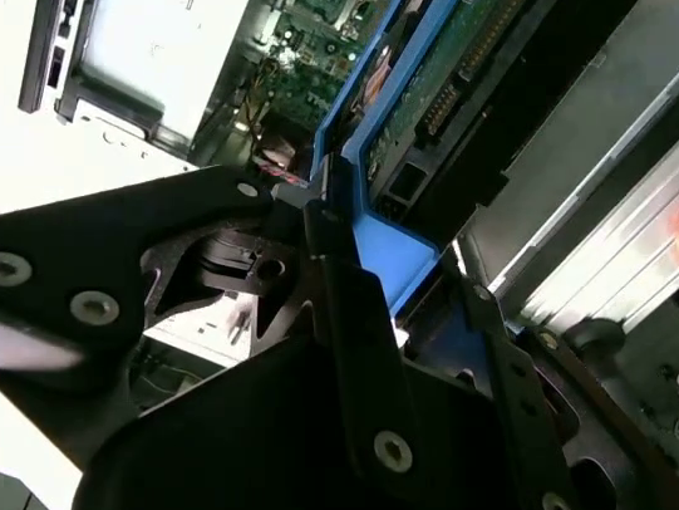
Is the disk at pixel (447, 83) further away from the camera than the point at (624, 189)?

no

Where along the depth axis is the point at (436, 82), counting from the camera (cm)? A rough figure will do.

13 cm

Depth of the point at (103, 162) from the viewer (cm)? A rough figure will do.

33 cm

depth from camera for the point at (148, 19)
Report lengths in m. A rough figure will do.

0.28 m

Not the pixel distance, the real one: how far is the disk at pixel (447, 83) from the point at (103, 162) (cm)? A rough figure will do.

28 cm

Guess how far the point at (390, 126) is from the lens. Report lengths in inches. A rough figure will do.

6 in

